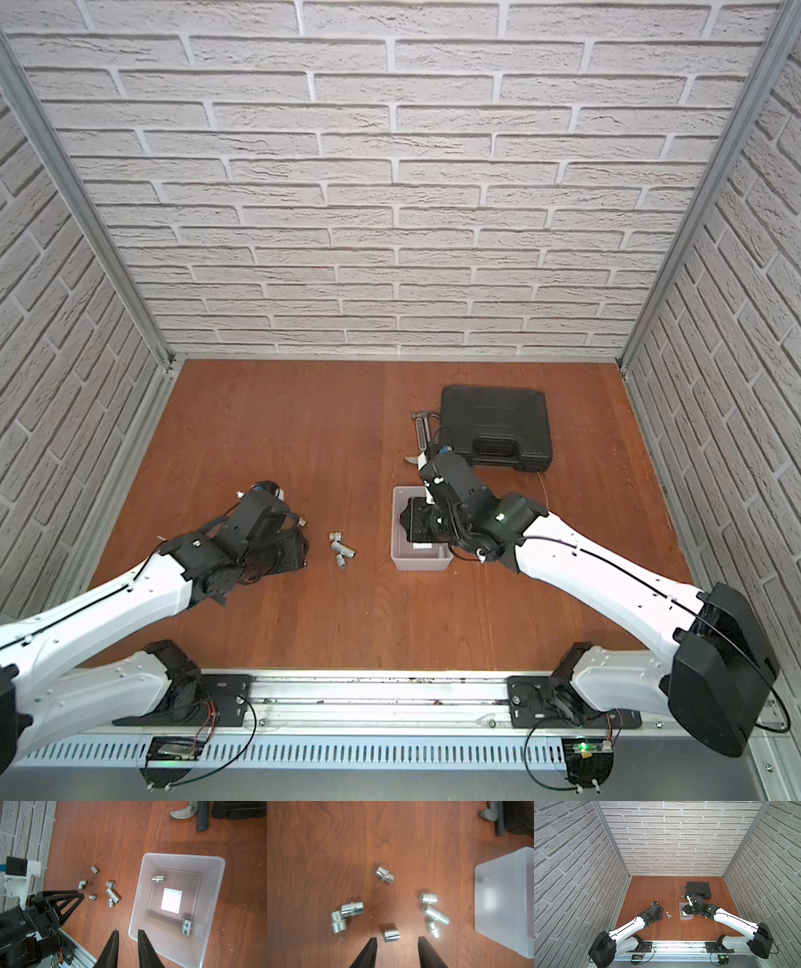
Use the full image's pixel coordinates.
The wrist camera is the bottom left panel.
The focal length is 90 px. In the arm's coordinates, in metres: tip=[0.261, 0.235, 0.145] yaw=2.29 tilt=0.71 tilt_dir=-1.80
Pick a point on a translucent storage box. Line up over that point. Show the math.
Translucent storage box: pixel (214, 861)
Going straight down, the gripper lands at: (155, 912)
Error right in the picture ≈ 0.092 m
Error up in the picture ≈ 0.082 m
Picture right, in the arm's axes = (cos(yaw), sin(yaw)) = (cos(2.29), sin(2.29)) = (-0.659, 0.752)
Picture up, in the arm's axes = (-sin(yaw), cos(yaw)) = (-0.752, -0.659)
Move = error right × picture right + error up × picture up = 0.092 × (-0.659, 0.752) + 0.082 × (-0.752, -0.659) = (-0.122, 0.015) m
Target = tip + move = (0.261, 0.235) + (-0.122, 0.015) = (0.139, 0.250) m
Length of the move = √((-0.122)² + 0.015²) = 0.123 m
Lined up to begin with (within 0.02 m)? 0.123 ≥ 0.02, so no
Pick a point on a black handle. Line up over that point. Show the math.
Black handle: pixel (203, 818)
Going straight down, the gripper lands at: (155, 912)
Error right in the picture ≈ 0.095 m
Error up in the picture ≈ 0.176 m
Picture right, in the arm's axes = (cos(yaw), sin(yaw)) = (cos(2.29), sin(2.29)) = (-0.659, 0.752)
Picture up, in the arm's axes = (-sin(yaw), cos(yaw)) = (-0.752, -0.659)
Move = error right × picture right + error up × picture up = 0.095 × (-0.659, 0.752) + 0.176 × (-0.752, -0.659) = (-0.195, -0.045) m
Target = tip + move = (0.261, 0.235) + (-0.195, -0.045) = (0.066, 0.190) m
Length of the move = √((-0.195)² + (-0.045)²) = 0.200 m
Lined up to begin with (within 0.02 m)? 0.200 ≥ 0.02, so no
